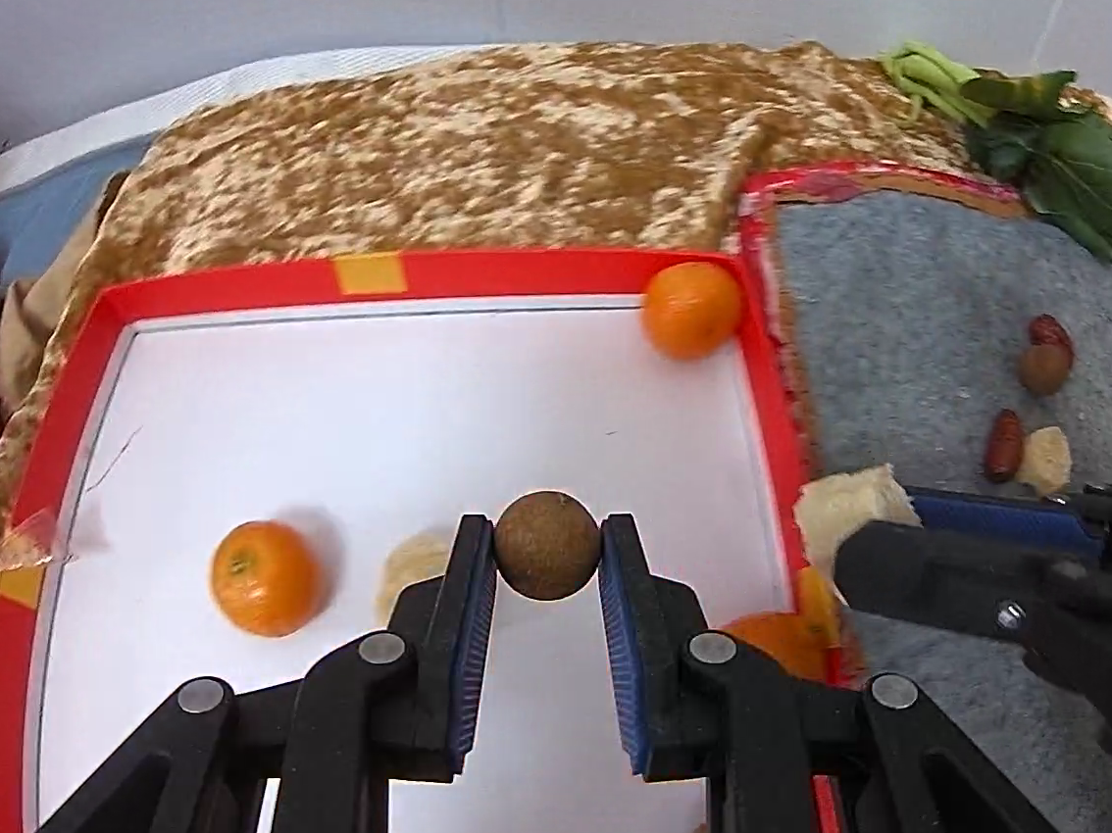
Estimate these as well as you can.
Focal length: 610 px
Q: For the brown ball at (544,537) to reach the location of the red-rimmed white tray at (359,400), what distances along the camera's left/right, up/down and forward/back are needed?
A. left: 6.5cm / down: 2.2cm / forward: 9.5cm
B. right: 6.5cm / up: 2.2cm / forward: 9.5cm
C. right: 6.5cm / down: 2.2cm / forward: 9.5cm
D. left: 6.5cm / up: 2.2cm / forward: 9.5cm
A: D.
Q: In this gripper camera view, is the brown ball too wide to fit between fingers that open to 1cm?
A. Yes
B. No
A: A.
